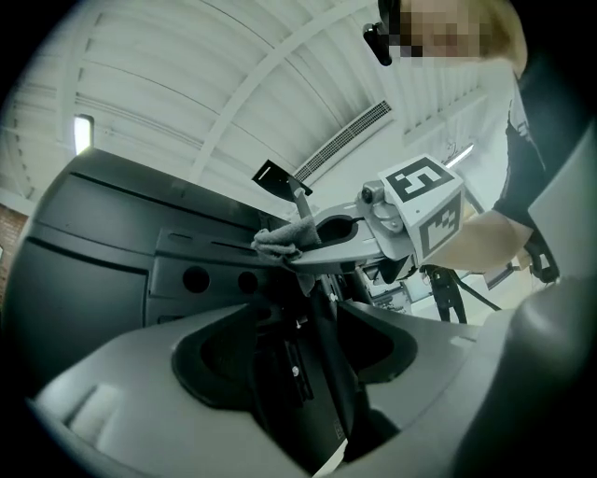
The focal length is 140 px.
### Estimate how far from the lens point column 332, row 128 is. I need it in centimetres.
It's about 135.4 cm away.

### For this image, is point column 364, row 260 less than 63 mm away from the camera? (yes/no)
No.

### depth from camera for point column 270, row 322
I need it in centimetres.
The depth is 16.9 cm.

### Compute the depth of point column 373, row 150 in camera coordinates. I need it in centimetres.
I'd say 137.9 cm.

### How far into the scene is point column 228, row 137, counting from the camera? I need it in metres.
Approximately 1.160 m.

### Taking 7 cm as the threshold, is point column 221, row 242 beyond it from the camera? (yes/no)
Yes.

